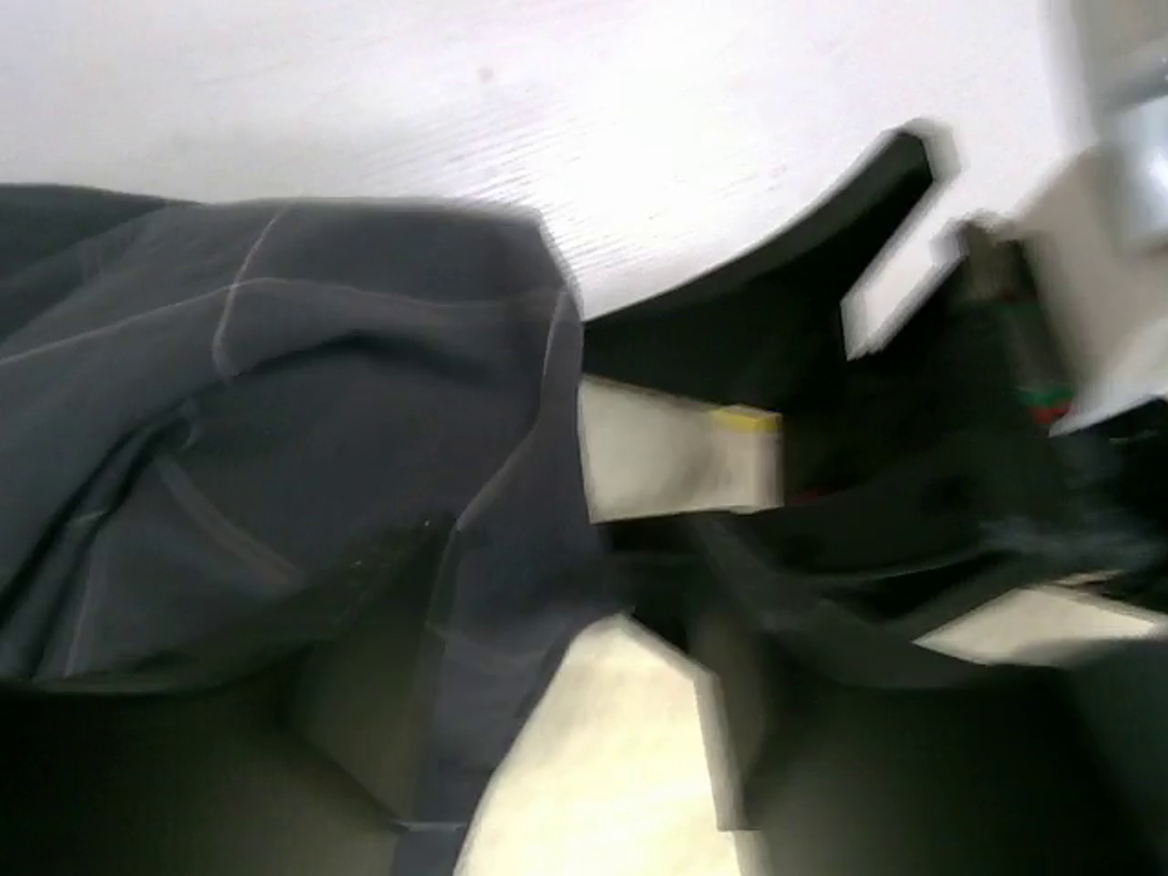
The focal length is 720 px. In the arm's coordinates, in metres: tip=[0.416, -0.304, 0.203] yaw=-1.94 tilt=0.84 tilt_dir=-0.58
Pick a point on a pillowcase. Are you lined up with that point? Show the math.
Pillowcase: at (274, 402)
Going straight down, the gripper lands at: (486, 455)
Offset right in the picture ≈ -0.082 m
Offset up in the picture ≈ 0.025 m
Picture right, in the arm's axes = (cos(yaw), sin(yaw)) = (cos(-1.94), sin(-1.94)) = (-0.361, -0.933)
Picture up, in the arm's axes = (-sin(yaw), cos(yaw)) = (0.933, -0.361)
Move = offset right × picture right + offset up × picture up = -0.082 × (-0.361, -0.933) + 0.025 × (0.933, -0.361) = (0.053, 0.067) m
Goal = tip + move = (0.416, -0.304) + (0.053, 0.067) = (0.469, -0.237) m
Distance to move = √(0.053² + 0.067²) = 0.085 m
Lined up (within 0.02 m)? 0.085 ≥ 0.02, so no
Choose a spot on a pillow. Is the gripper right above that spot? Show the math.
Pillow: at (393, 438)
Going straight down, the gripper lands at: (486, 455)
Offset right in the picture ≈ -0.040 m
Offset up in the picture ≈ 0.011 m
Picture right, in the arm's axes = (cos(yaw), sin(yaw)) = (cos(-1.94), sin(-1.94)) = (-0.361, -0.933)
Picture up, in the arm's axes = (-sin(yaw), cos(yaw)) = (0.933, -0.361)
Move = offset right × picture right + offset up × picture up = -0.040 × (-0.361, -0.933) + 0.011 × (0.933, -0.361) = (0.025, 0.033) m
Goal = tip + move = (0.416, -0.304) + (0.025, 0.033) = (0.441, -0.271) m
Distance to move = √(0.025² + 0.033²) = 0.041 m
Lined up (within 0.02 m)? 0.041 ≥ 0.02, so no
